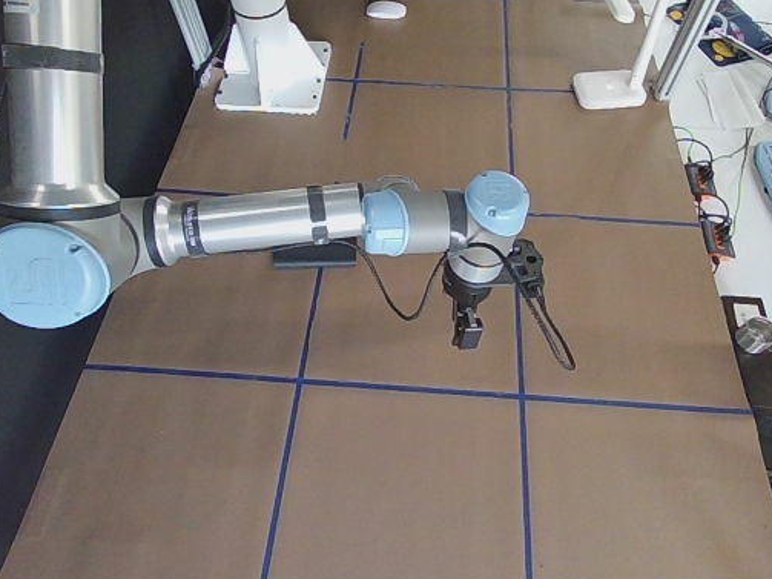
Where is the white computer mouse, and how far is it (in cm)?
(386, 9), 162.8 cm
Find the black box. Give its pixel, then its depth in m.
(763, 375), 1.069 m
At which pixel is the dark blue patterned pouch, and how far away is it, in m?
(725, 19), 1.757 m
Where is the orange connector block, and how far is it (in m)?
(714, 221), 1.300 m
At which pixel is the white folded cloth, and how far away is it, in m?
(726, 99), 1.584 m
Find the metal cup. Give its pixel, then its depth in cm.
(755, 335), 108.3 cm
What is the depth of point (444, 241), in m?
0.66
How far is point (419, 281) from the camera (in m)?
1.14
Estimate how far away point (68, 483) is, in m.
0.93
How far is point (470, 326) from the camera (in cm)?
79.4
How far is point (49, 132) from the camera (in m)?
0.56
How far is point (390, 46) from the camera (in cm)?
156.8
